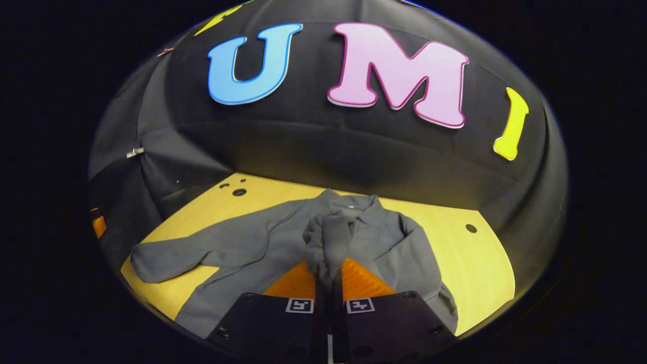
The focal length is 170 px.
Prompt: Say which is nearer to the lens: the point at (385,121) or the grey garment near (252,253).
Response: That's the grey garment near (252,253).

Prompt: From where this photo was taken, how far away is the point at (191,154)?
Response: Maybe 51.3 cm.

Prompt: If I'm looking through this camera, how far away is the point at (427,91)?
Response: It's roughly 26.9 cm from the lens.

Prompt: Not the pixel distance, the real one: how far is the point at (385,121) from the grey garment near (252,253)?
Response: Approximately 46.7 cm.

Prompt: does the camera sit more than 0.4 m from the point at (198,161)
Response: Yes.

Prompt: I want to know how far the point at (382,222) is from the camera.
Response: Estimated at 42.3 cm.

